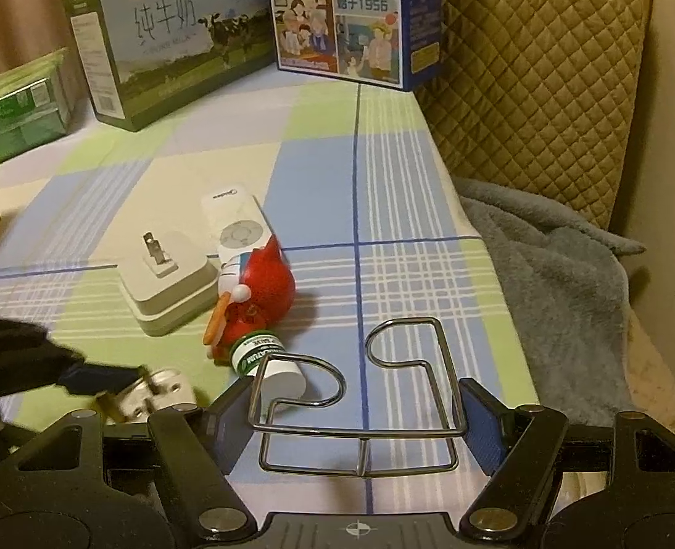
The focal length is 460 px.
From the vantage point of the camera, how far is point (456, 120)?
2.117ft

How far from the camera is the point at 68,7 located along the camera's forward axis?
455 millimetres

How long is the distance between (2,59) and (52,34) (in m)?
0.263

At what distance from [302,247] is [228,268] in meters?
0.084

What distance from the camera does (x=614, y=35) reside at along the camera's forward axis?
21.47 inches

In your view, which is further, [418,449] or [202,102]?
[202,102]

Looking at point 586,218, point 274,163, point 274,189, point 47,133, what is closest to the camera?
point 274,189

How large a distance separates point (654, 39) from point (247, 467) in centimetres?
86.3

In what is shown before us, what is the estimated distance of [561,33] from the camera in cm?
56.1

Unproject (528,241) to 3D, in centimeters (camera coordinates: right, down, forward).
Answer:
(28.6, -4.9, 65.1)

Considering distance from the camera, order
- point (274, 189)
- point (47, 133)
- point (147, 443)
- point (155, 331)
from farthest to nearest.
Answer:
point (47, 133) → point (274, 189) → point (155, 331) → point (147, 443)

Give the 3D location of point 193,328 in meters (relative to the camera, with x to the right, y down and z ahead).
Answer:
(-0.091, 0.034, 0.281)

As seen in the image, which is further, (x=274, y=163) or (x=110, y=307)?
(x=274, y=163)

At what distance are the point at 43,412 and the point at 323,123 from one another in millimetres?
388

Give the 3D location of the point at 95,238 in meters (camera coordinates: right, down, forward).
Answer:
(-0.215, -0.032, 0.368)

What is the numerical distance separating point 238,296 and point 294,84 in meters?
0.439

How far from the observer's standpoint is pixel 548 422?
8.3 cm

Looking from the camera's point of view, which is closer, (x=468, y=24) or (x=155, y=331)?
(x=155, y=331)

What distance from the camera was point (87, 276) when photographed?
0.331 metres

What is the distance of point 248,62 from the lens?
2.068 feet

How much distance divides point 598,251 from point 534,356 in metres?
0.200

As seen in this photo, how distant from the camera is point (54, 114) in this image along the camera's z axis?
53.4cm

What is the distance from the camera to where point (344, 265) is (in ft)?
1.027
